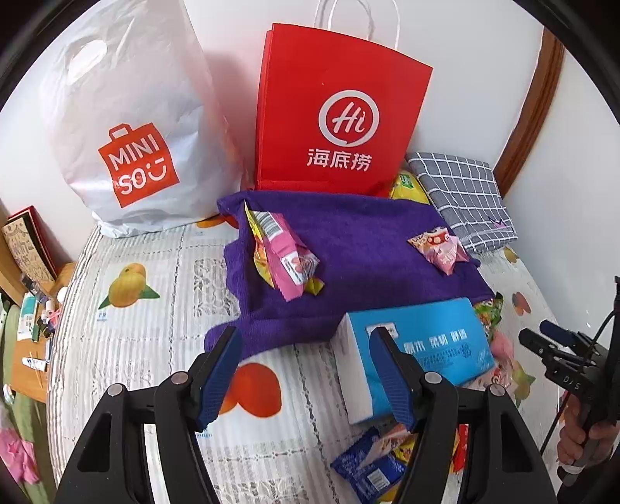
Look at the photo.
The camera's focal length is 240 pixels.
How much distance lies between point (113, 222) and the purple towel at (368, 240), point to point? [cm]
37.2

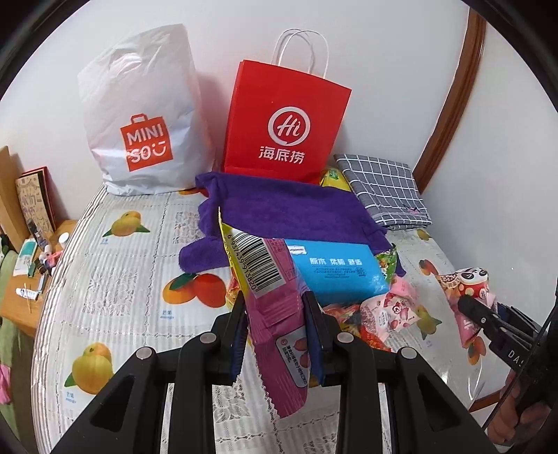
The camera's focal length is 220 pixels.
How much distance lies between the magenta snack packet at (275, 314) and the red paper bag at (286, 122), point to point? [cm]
38.0

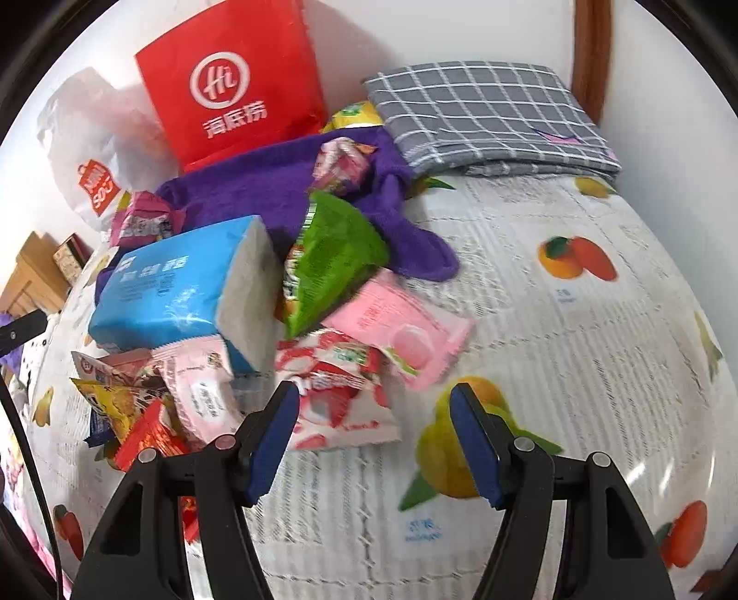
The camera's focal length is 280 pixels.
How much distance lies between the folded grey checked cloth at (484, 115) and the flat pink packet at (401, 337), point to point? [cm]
32.7

